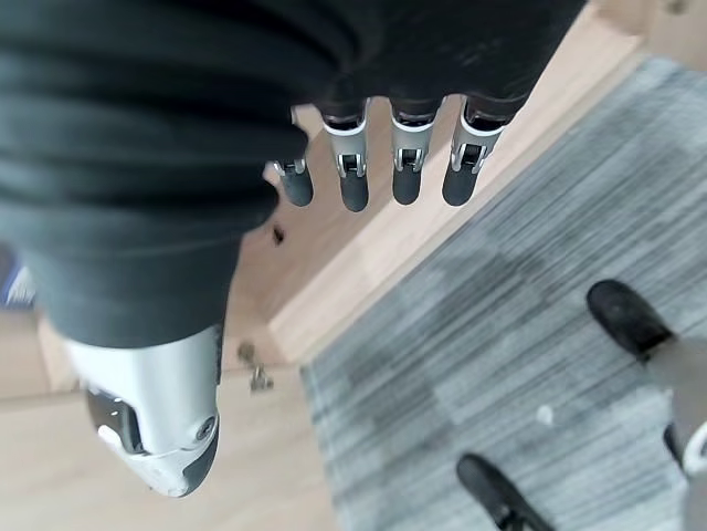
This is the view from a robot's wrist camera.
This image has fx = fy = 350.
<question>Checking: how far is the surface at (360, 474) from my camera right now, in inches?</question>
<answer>27.5 in</answer>
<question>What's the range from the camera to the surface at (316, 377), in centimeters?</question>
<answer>77.0 cm</answer>
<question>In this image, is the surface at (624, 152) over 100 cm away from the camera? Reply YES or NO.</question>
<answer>NO</answer>
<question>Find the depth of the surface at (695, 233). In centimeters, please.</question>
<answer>48.9 cm</answer>
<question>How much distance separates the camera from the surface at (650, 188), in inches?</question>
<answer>20.5 in</answer>
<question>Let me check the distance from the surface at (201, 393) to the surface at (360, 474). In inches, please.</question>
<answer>27.9 in</answer>
